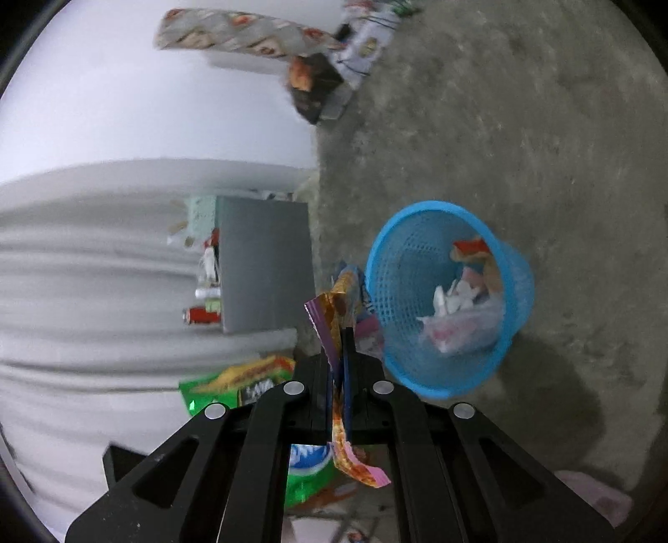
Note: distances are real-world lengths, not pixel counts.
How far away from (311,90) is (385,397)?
90.2 cm

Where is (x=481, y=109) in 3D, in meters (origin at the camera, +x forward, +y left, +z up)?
(0.382, -0.282, 0.331)

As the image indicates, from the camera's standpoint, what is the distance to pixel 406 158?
59.2 cm

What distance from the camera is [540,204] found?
12.31 inches

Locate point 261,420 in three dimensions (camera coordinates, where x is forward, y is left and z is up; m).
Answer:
(0.064, 0.023, -0.043)

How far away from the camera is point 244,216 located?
981 mm

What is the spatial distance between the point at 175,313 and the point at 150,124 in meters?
0.880

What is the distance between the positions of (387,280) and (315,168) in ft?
2.722

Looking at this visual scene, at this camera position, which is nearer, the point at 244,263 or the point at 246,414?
the point at 246,414

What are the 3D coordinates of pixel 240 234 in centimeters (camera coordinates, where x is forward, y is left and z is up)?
(96.1, 39.7, 15.9)

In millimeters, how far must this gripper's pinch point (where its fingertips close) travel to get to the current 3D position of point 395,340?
259

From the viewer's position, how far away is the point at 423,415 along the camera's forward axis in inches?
2.59

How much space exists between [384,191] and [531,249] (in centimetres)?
43.2

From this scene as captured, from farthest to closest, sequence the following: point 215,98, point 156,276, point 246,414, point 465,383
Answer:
point 156,276, point 215,98, point 465,383, point 246,414

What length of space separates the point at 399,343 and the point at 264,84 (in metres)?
1.290

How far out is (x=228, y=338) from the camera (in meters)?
1.087

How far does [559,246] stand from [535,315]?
11.8 centimetres

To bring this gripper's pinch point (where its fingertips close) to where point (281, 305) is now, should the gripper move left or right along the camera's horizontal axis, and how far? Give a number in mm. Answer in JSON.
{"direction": "left", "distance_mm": 236}

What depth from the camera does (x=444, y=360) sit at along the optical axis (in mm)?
325

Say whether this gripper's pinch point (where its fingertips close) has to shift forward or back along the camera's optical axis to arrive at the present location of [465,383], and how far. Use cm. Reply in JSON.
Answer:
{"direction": "forward", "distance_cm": 10.6}

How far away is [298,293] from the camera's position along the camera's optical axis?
40.75 inches

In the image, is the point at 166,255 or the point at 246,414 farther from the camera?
the point at 166,255

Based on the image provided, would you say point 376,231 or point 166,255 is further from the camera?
point 166,255

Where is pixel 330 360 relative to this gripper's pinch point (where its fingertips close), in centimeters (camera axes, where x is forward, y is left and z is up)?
(-3.0, 0.5, 0.2)

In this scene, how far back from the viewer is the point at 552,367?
11.28 inches

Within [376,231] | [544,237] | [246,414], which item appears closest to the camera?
[246,414]

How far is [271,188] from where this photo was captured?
113.6 cm
